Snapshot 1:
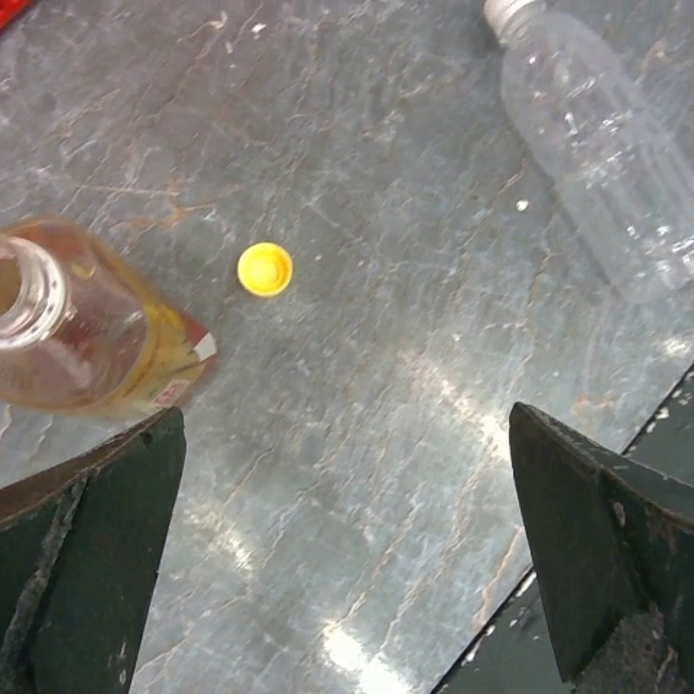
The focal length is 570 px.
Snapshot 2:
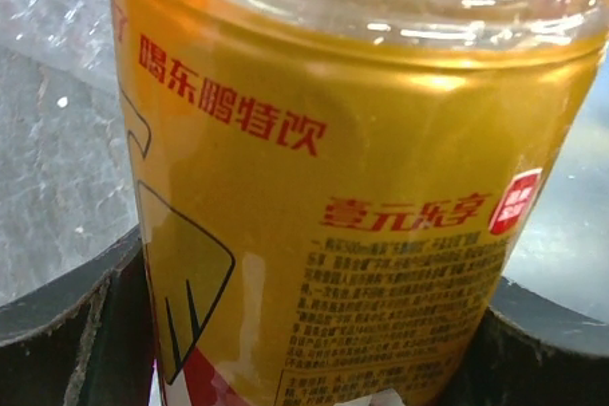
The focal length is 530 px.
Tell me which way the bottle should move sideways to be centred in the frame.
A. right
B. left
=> A.
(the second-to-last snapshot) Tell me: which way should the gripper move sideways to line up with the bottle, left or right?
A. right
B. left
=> A.
